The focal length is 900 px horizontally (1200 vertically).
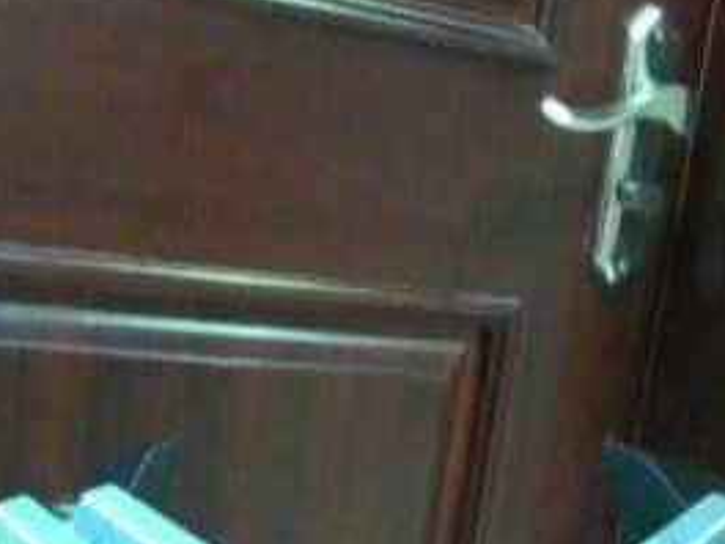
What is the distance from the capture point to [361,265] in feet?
1.970

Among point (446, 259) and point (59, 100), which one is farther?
point (446, 259)

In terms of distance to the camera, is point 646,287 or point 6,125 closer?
point 6,125

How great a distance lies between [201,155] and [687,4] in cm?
35.2

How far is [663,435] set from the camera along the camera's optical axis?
0.669 metres

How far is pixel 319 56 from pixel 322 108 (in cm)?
2.5

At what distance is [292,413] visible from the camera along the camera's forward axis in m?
0.608

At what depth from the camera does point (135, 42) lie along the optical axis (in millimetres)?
525

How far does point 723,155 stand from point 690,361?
0.368 ft

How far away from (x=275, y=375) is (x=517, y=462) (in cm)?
19.4

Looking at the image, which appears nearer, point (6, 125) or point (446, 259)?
point (6, 125)

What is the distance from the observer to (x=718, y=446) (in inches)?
24.68

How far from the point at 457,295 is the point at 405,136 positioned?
3.74 inches

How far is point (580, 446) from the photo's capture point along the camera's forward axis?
688 millimetres

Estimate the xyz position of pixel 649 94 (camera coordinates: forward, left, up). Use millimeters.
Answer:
(637, -205, 96)

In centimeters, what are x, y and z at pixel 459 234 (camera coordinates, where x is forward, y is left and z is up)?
(61.9, -6.8, 2.0)

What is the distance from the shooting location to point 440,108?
1.948ft

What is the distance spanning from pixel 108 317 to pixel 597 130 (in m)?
0.345

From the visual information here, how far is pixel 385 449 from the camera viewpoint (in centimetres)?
63.7

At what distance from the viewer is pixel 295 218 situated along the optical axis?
0.579 metres

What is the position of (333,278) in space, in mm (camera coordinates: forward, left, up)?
(596, 18, -2)
